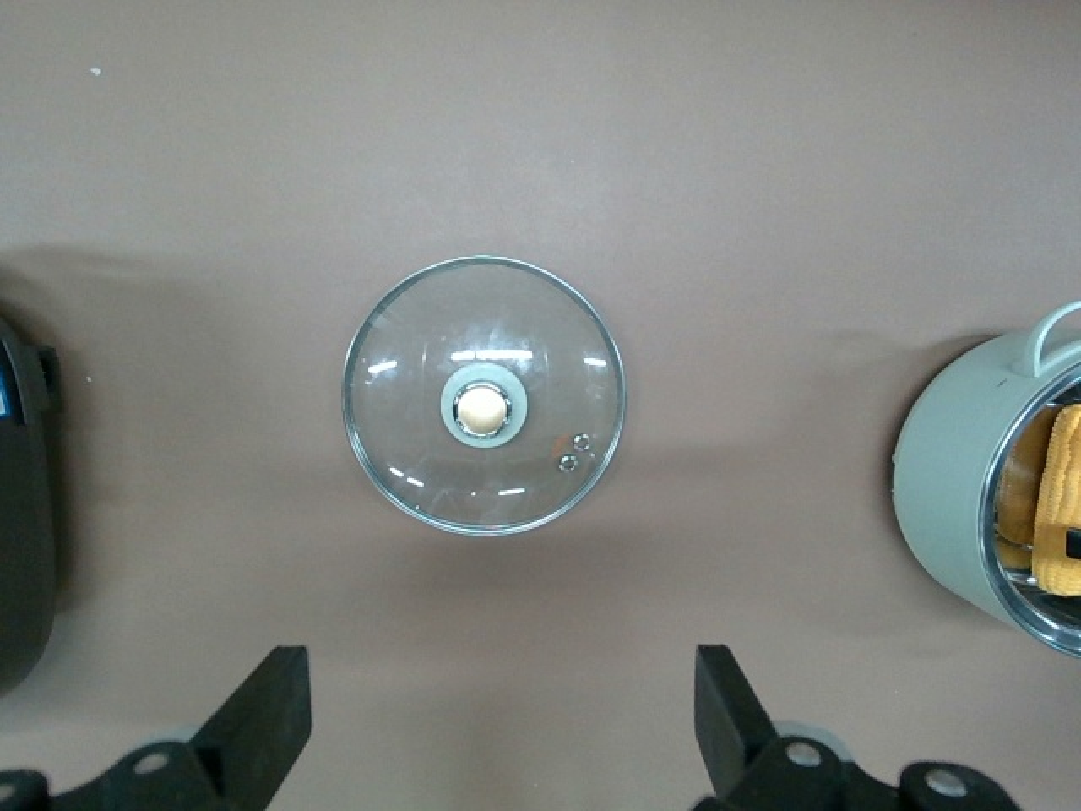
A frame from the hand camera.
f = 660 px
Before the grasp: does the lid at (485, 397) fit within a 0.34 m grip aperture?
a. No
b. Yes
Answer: b. Yes
